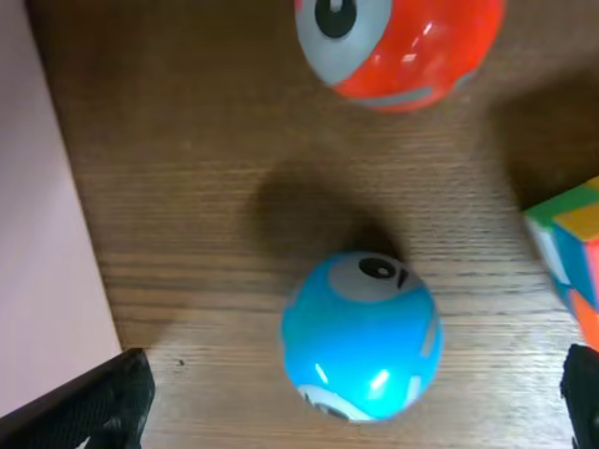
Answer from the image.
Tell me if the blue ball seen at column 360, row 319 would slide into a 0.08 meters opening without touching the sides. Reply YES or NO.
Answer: YES
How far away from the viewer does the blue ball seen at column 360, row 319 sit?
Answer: Approximately 5.1 inches.
